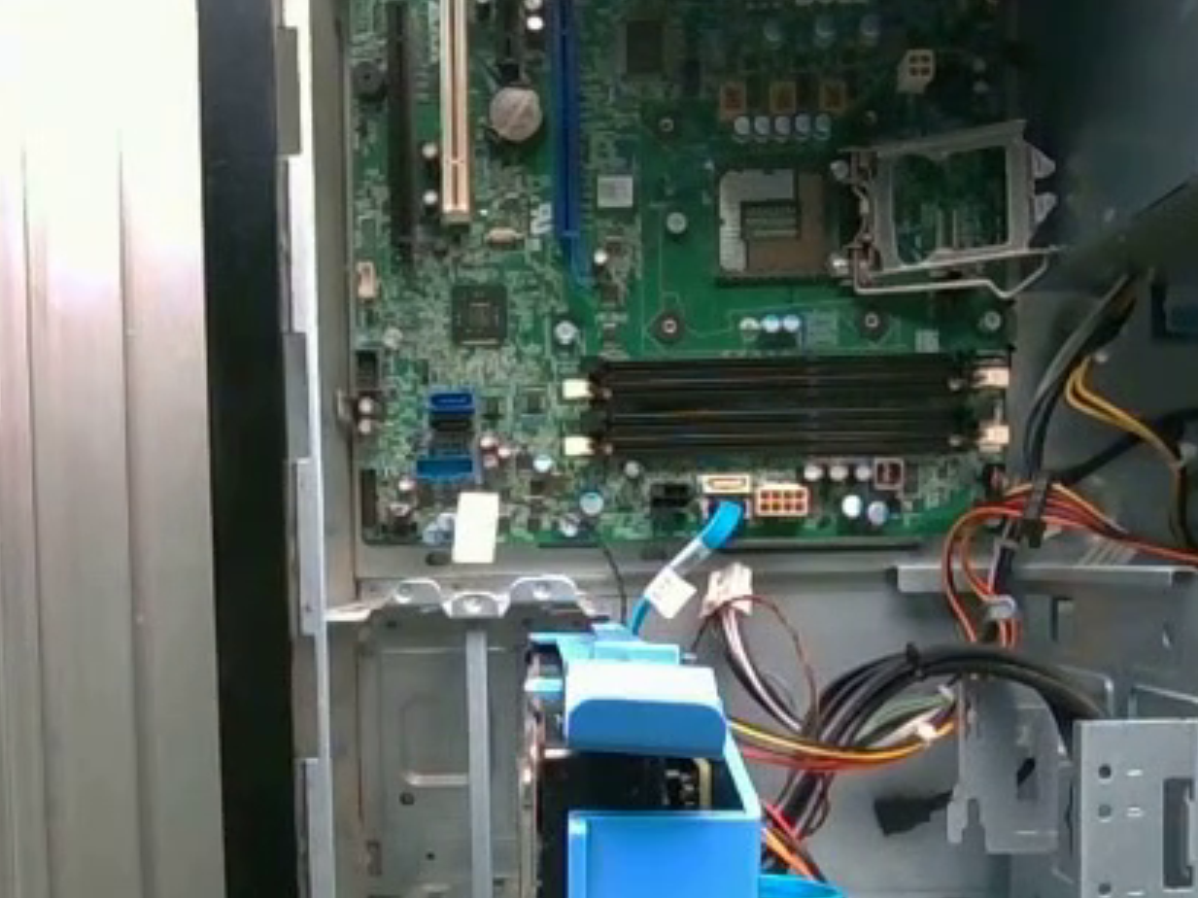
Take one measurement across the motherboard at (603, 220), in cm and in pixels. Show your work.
True size ≈ 24.5 cm
Endpoints: (355, 222), (1037, 218)
Apparent size = √((1037 - 355)² + (222 - 218)²) = 682 px
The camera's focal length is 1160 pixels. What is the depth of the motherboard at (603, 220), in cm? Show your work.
Depth = focal length × true size / apparent size = 1160 × 24.5 / 682 = 41.7 cm
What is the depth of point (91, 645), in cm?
46.8
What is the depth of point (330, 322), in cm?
41.5
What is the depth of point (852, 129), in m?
0.42
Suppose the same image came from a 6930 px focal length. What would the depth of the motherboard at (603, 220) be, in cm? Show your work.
Depth = focal length × true size / apparent size = 6930 × 24.5 / 682 = 249.0 cm
